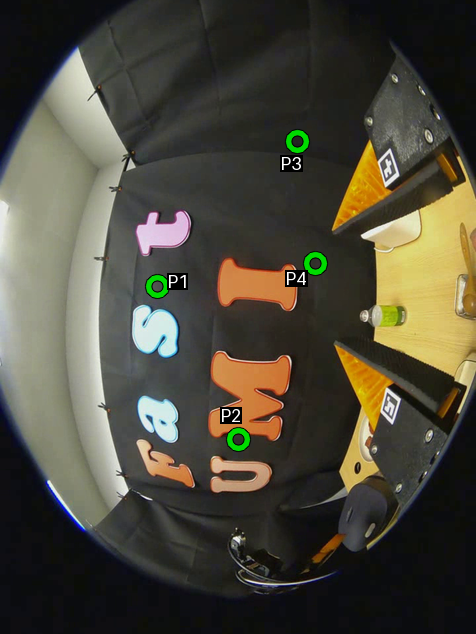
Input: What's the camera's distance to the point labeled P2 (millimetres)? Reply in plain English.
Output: Depth: 719 mm.
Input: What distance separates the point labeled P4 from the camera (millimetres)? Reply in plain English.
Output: 651 mm or so.
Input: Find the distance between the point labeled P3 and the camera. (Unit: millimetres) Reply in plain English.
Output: The depth is 554 mm.
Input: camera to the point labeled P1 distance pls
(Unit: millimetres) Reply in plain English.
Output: 755 mm, roughly.
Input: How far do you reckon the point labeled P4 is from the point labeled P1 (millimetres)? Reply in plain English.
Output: The distance is about 659 mm.
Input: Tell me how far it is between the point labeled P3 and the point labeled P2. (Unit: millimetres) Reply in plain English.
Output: About 1154 mm.
